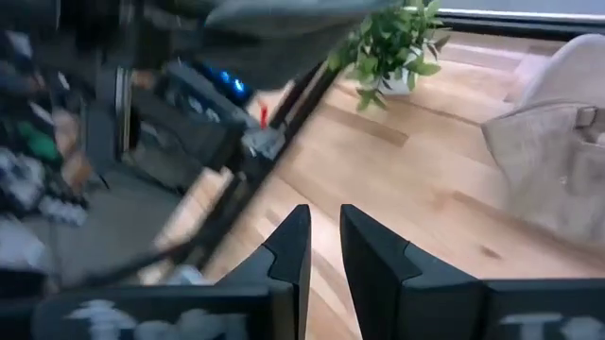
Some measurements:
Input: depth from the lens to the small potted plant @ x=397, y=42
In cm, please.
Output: 40.0 centimetres
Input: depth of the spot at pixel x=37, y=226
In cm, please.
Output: 142.3 centimetres
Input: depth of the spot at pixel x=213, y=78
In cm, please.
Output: 205.1 centimetres
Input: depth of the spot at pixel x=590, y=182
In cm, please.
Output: 29.9 centimetres
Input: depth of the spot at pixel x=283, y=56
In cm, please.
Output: 20.6 centimetres
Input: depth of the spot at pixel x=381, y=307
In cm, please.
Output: 6.9 centimetres
